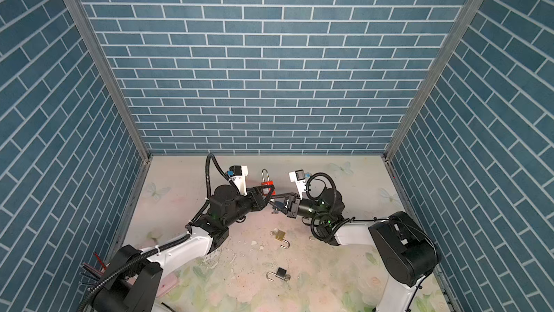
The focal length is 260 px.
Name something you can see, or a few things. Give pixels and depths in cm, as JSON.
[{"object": "large brass padlock", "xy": [280, 234], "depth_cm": 96.8}, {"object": "pink pencil case", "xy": [171, 280], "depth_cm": 82.9}, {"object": "black padlock", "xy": [282, 273], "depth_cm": 86.4}]
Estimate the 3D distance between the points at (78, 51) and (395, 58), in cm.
107.6
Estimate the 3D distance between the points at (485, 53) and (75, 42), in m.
1.248
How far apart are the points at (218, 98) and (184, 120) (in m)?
0.198
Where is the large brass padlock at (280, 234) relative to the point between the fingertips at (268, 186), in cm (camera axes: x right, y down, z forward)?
5.0, 18.6, 14.8
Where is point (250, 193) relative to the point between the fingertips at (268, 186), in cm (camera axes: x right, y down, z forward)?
-5.5, 1.8, -9.4
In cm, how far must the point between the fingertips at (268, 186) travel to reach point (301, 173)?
11.2
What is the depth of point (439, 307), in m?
0.815
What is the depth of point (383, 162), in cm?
122.6
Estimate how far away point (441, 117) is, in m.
0.931
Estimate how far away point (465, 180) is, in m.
0.819
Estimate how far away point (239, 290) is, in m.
0.841
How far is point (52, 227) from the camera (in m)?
0.698
